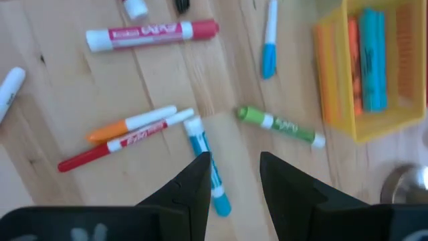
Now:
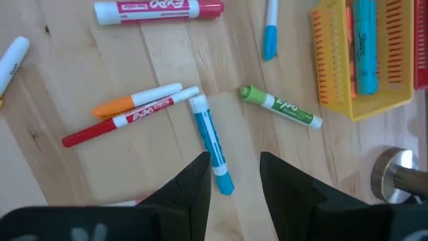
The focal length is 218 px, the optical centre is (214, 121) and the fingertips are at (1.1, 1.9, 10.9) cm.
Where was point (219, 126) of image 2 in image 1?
[215, 149]
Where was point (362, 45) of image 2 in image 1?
[369, 62]
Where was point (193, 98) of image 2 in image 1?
[188, 121]
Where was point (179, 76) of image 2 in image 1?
[174, 98]
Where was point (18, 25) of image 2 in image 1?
[14, 57]
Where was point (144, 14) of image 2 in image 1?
[136, 40]
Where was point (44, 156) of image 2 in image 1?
[41, 181]
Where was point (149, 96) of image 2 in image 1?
[143, 119]
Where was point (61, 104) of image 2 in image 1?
[56, 131]
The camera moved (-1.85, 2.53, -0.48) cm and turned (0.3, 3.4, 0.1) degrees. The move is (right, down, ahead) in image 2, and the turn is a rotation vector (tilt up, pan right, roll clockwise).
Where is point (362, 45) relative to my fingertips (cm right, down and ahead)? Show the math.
Same point in image 1: (369, 62)
Lens distortion: small
Without the rotation = (369, 62) rotated by (-0.3, -3.4, -0.1) degrees = (350, 65)
Disparity in y = 65 − 45 = 20 px
Pixels from centre = 65 − 121 = -56 px
Depth = (focal length × move down − pixels from centre × move ahead) ÷ disparity = (218 × 2.53 − (-56) × (-0.48)) ÷ 20 = (551.54 − 26.88) ÷ 20 = 524.66 ÷ 20 = 26.2 cm
Right of the camera ≈ 18.1 cm
Down from the camera ≈ -9.2 cm
Offset = (right, down, depth) − fingertips = (18.1, -9.2, 26.2) − (1.1, 1.9, 10.9) = (17.0, -11.1, 15.3) cm
If I closed now, would that point be between the fingertips? no
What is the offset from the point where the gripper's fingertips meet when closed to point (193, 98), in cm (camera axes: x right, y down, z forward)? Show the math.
Same point in image 1: (188, 121)
Lens distortion: small
Without the rotation = (188, 121) rotated by (-0.3, -3.4, -0.1) degrees = (175, 122)
Disparity in y = 122 − 98 = 24 px
Pixels from centre = 122 − 121 = 1 px
Depth = (focal length × move down − pixels from centre × move ahead) ÷ disparity = (218 × 2.53 − 1 × (-0.48)) ÷ 24 = (551.54 − (-0.48)) ÷ 24 = 552.02 ÷ 24 = 23.0 cm
Right of the camera = (x − centre x) × depth ÷ focal length = (193 − 214) × 23.0 ÷ 218 = -2.2 cm
Down from the camera = (y − centre y) × depth ÷ focal length = (98 − 121) × 23.0 ÷ 218 = -2.4 cm
Offset = (right, down, depth) − fingertips = (-2.2, -2.4, 23.0) − (1.1, 1.9, 10.9) = (-3.3, -4.3, 12.1) cm
If I closed now, would that point be between the fingertips? no
